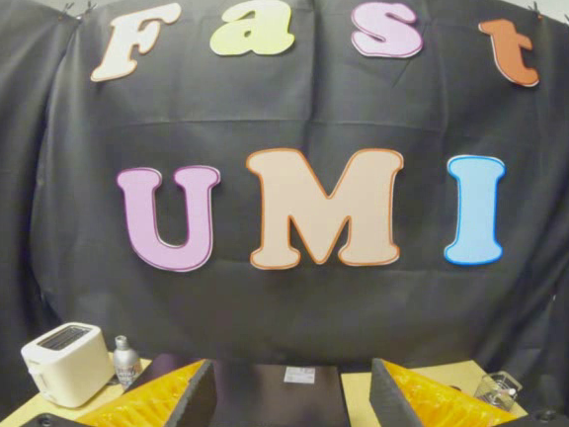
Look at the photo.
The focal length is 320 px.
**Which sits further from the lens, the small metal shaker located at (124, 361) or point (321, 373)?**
small metal shaker located at (124, 361)

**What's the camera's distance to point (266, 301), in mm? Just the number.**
761

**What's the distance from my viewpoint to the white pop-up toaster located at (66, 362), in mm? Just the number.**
493

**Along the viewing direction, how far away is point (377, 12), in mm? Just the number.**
684

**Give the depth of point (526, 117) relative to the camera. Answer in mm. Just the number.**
665

